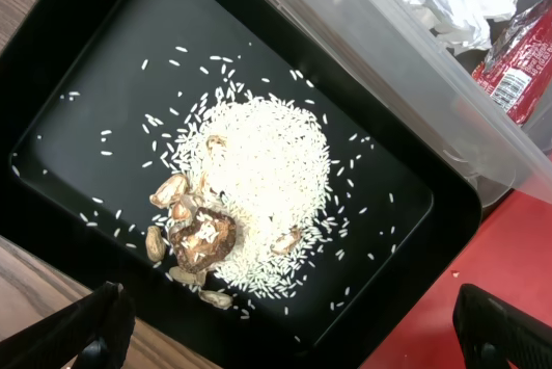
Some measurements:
For the fingers to line up with the black tray @ (65,99), the hand should shift 14 cm to the left.
For the fingers to line up with the red wrapper @ (527,47), the hand should shift 15 cm to the right.
Measured along the approach axis, the fingertips are short of the black tray @ (65,99) by 14 cm.
